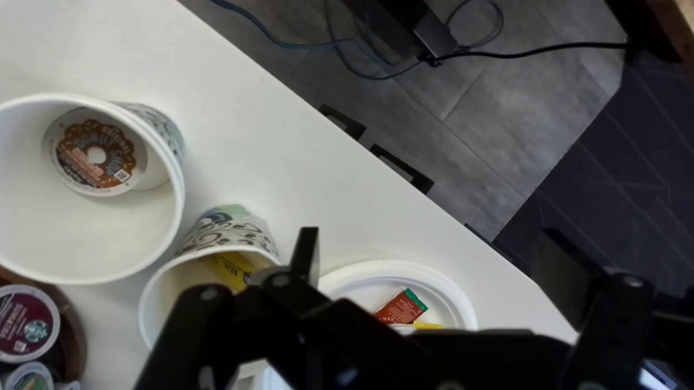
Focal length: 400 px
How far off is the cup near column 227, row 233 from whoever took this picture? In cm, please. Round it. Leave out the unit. 24
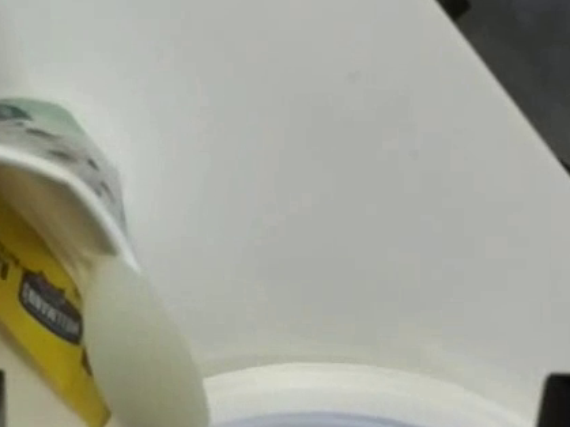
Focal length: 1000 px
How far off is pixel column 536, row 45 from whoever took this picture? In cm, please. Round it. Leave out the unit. 117
